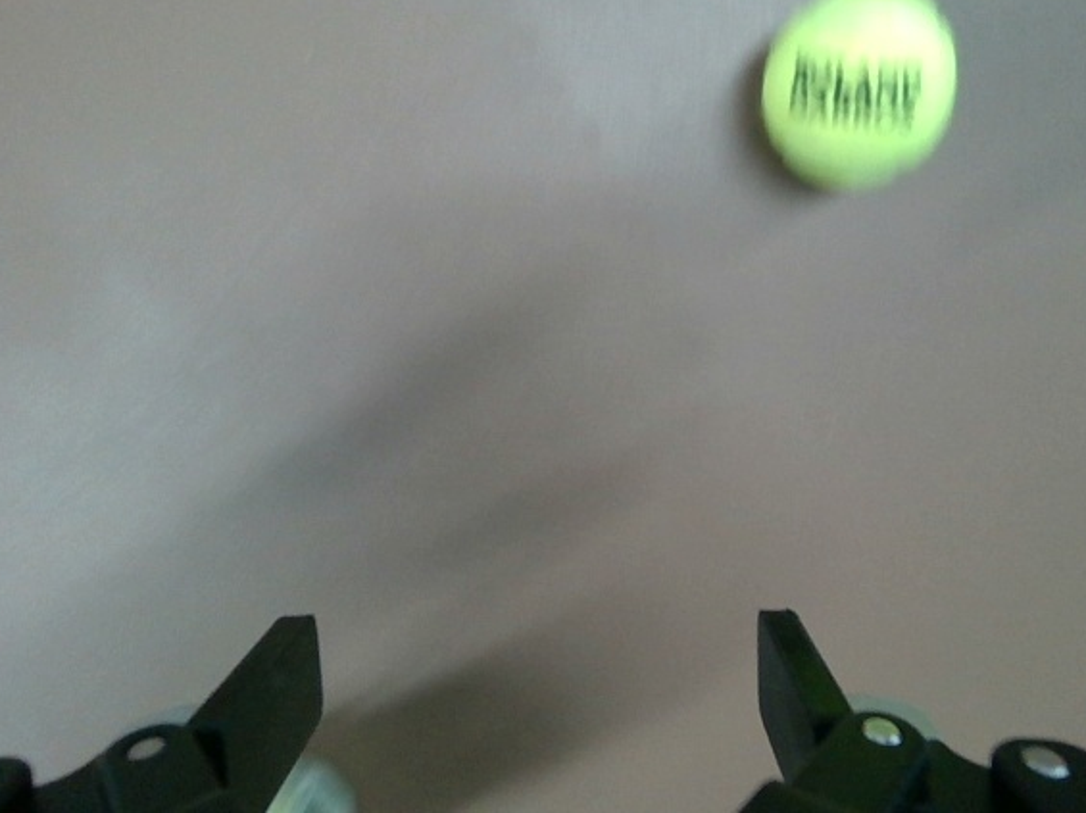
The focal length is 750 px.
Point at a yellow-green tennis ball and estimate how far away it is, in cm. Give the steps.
Pixel: (860, 73)
Edges: (764, 82), (956, 82)
Size in the image = 956 - 764 = 192 px
True size ≈ 6.5 cm
Depth = focal length · true size / size in the image = 750 · 6.5 / 192 = 25.4 cm
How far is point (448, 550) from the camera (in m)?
0.35
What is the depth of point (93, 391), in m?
0.33
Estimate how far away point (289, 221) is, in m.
0.31
